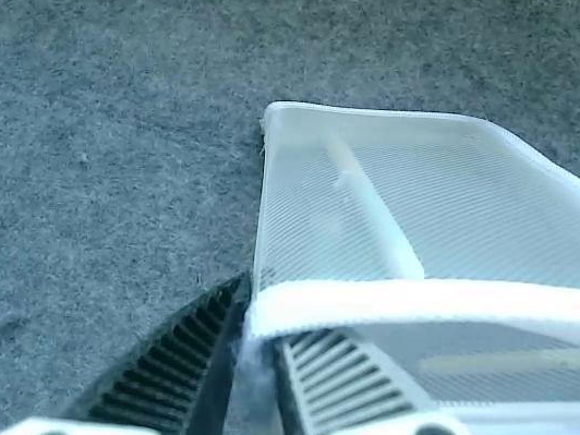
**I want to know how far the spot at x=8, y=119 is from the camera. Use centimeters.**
In this image, the depth of the spot at x=8, y=119 is roughly 29.8 cm.

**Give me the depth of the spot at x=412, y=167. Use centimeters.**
The depth of the spot at x=412, y=167 is 26.9 cm.

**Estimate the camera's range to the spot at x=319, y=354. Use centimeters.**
The range from the camera to the spot at x=319, y=354 is 10.0 cm.

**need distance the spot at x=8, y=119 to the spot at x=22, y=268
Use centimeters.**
The actual distance between the spot at x=8, y=119 and the spot at x=22, y=268 is close to 9.5 cm.

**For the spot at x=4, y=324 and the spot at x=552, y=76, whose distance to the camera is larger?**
For the spot at x=4, y=324 versus the spot at x=552, y=76, the deeper object is the spot at x=552, y=76.

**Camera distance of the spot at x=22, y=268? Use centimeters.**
In this image, the depth of the spot at x=22, y=268 is roughly 27.6 cm.

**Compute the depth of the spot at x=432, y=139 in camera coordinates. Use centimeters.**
Measured from the camera, the spot at x=432, y=139 is 28.9 cm away.

